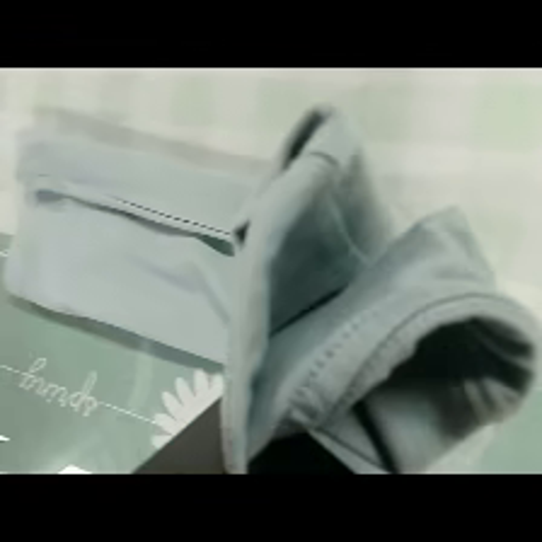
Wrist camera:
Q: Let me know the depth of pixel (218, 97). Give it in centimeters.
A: 44
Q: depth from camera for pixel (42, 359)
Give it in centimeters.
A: 55
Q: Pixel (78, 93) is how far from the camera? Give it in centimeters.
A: 51
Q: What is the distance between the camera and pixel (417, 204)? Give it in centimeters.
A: 38
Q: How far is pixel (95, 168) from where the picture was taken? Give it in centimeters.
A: 51
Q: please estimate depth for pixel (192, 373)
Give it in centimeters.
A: 47
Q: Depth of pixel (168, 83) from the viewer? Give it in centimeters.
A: 46
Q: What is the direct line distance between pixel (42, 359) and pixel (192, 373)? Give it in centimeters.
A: 17
